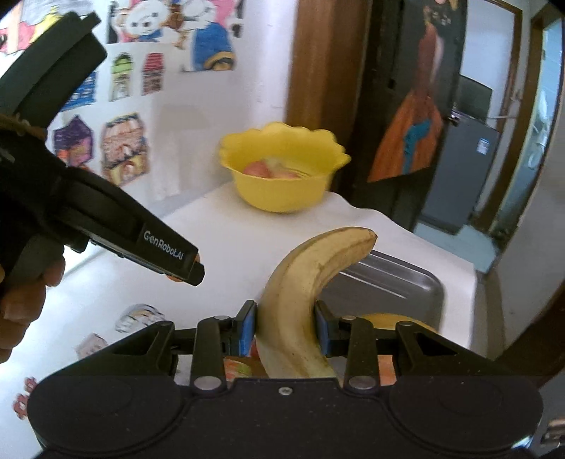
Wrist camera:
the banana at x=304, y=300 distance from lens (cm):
12.8
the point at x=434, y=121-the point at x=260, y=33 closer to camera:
point at x=260, y=33
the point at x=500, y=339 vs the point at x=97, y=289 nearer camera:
point at x=97, y=289
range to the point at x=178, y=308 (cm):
27.3
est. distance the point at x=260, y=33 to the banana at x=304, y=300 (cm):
52.0
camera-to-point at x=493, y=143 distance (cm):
120.7
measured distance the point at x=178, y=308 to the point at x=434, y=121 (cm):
116.3
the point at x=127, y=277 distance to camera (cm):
29.4
